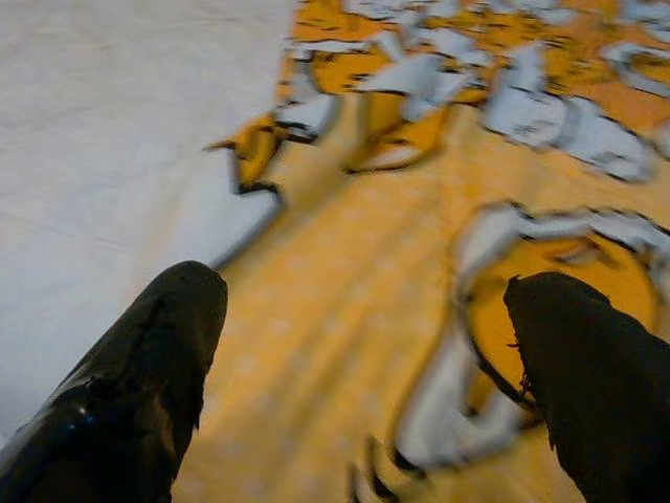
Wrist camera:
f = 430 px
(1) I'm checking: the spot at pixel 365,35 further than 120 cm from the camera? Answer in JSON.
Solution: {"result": false}
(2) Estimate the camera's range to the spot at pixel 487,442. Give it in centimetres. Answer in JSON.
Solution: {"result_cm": 21.7}
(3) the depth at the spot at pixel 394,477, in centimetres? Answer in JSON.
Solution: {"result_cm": 21.5}
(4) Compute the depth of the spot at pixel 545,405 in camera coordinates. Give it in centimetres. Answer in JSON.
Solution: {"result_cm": 8.6}
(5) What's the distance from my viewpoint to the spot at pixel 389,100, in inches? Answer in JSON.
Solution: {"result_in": 13.9}
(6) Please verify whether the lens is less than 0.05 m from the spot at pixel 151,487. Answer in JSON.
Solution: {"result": false}
